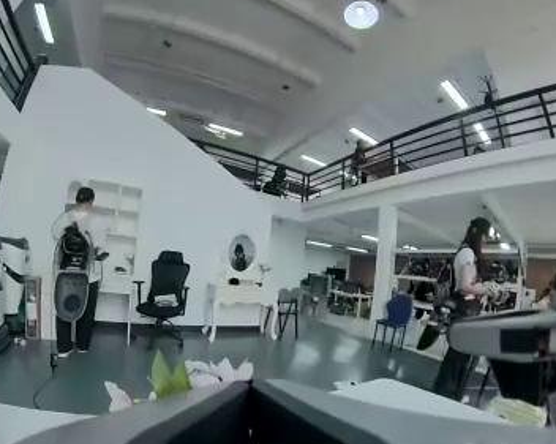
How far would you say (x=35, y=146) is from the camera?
1.942m

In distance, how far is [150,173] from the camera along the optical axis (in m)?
2.692

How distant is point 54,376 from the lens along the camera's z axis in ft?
3.351

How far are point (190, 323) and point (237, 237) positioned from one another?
1.315 m

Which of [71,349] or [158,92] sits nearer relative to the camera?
[71,349]

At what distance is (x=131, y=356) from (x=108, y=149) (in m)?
2.391

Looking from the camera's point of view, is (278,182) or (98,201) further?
(278,182)

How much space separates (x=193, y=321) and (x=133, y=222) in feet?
4.817

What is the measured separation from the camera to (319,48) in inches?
176.89

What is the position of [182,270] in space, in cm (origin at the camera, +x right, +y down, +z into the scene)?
(-111.0, 56.0, 257.6)

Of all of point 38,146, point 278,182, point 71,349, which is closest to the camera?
point 71,349

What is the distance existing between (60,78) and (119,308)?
3133 mm

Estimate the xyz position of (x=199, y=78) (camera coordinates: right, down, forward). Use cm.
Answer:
(-170.4, -341.8, 504.5)

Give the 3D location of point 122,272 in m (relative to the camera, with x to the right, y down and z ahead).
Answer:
(-1.784, 0.548, 2.331)

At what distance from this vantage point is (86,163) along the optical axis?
2.268m

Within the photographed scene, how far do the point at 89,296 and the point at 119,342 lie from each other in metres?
0.675

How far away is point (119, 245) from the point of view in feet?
7.724

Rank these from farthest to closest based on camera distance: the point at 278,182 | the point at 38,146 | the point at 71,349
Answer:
1. the point at 278,182
2. the point at 38,146
3. the point at 71,349

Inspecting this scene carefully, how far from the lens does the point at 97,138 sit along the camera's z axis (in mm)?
2369

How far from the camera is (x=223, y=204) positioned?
3.176m

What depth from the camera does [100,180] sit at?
2.294 m

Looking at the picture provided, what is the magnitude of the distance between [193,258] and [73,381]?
1.937 m

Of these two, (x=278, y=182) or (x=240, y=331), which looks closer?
(x=240, y=331)
